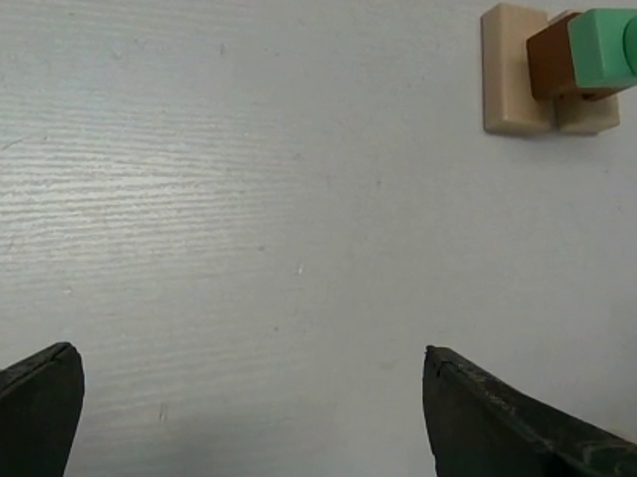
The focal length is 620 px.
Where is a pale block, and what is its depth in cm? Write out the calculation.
Location: (514, 113)
Edge pixels: (515, 5), (519, 133)
Size in the image = sqrt((519 - 515)^2 + (133 - 5)^2) = 128 px
Actual size ≈ 6.2 cm
Distance = focal length * actual size / size in the image = 620 * 6.2 / 128 = 30.0 cm
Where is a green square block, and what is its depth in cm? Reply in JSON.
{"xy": [601, 64], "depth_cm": 25.5}
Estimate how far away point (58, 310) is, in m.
0.231
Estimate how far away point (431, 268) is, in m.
0.289
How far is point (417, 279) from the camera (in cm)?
28.6
